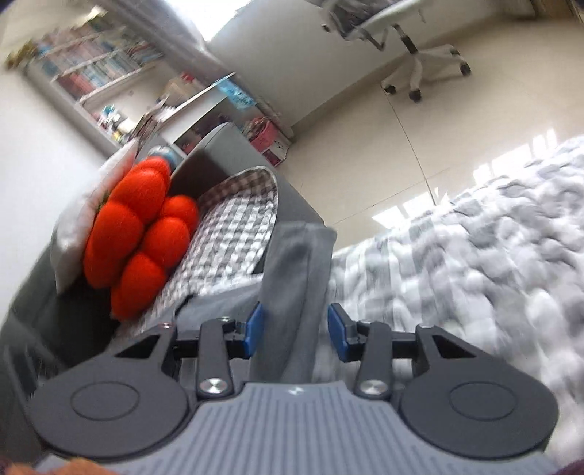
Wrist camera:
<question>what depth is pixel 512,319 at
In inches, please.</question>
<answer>about 3.4 in</answer>
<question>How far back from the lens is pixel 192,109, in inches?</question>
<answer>about 49.9 in</answer>
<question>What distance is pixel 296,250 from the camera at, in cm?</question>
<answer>about 16.5 cm</answer>
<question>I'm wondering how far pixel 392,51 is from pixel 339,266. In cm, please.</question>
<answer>about 197.0 cm</answer>
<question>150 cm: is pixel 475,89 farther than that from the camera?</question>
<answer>no</answer>
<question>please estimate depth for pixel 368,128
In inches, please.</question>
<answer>about 50.8 in</answer>
